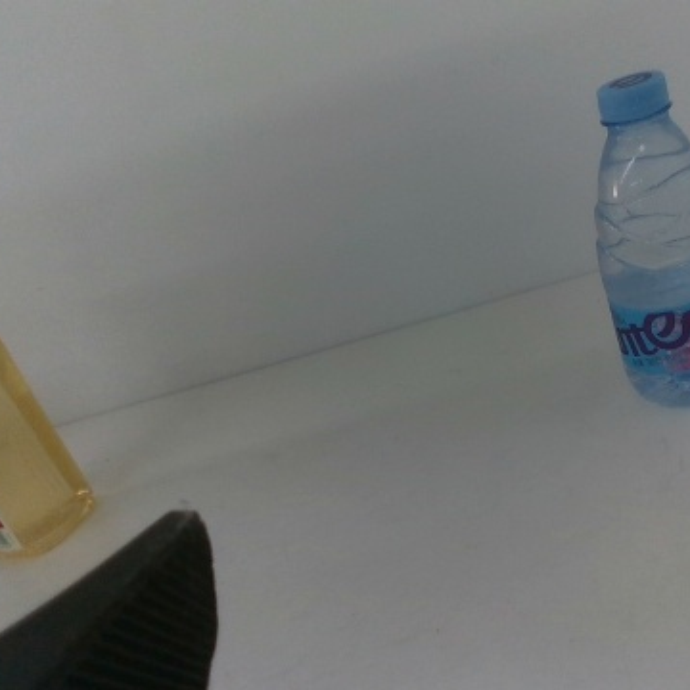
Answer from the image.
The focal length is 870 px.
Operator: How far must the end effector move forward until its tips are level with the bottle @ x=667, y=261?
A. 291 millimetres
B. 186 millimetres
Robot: A
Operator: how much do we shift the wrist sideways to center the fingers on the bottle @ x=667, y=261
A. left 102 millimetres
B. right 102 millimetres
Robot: B
